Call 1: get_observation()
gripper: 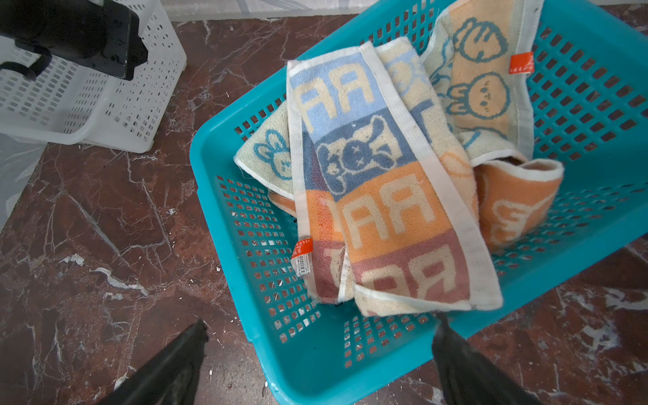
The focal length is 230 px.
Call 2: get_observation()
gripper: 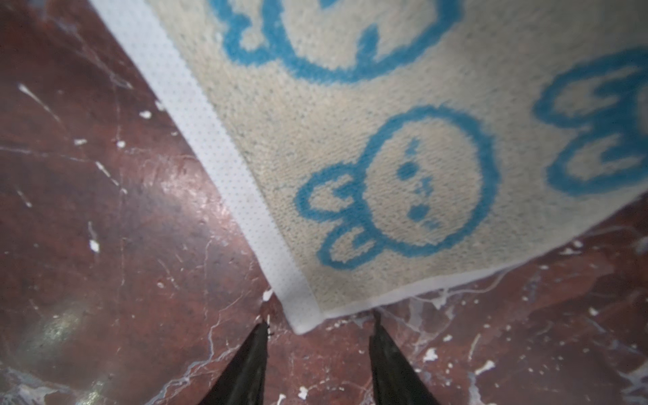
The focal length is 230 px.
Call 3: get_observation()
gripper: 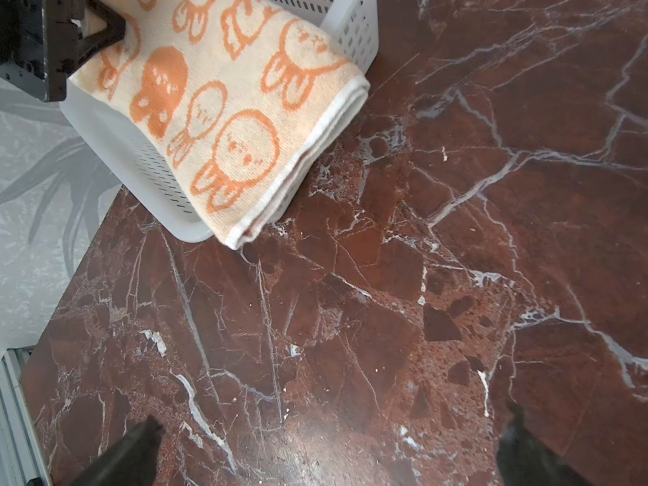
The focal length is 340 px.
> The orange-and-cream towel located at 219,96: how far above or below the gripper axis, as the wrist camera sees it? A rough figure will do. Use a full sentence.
Looking through the wrist camera, the vertical separation between the gripper's forward line and the orange-and-cream towel located at 219,96 is 7 cm up.
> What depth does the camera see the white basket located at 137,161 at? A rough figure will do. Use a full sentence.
The camera sees the white basket located at 137,161 at a depth of 33 cm.
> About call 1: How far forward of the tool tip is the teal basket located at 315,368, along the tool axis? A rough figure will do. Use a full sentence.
The fingertips would come level with the teal basket located at 315,368 after a forward move of 4 cm.
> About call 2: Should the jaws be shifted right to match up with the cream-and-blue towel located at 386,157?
yes
